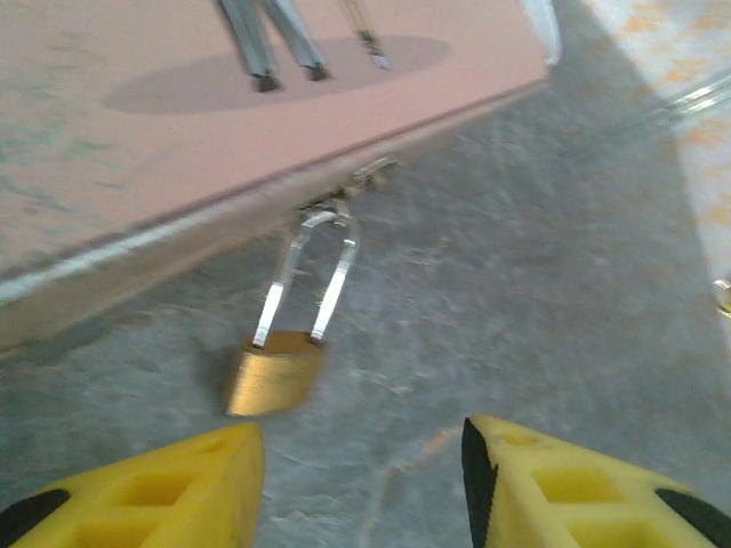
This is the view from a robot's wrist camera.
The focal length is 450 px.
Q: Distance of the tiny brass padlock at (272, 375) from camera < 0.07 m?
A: no
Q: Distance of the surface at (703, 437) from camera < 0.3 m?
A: no
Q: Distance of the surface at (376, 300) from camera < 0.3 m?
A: yes
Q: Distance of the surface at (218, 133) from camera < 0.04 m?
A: no
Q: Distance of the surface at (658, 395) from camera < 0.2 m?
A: no
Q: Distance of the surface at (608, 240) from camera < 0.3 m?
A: no
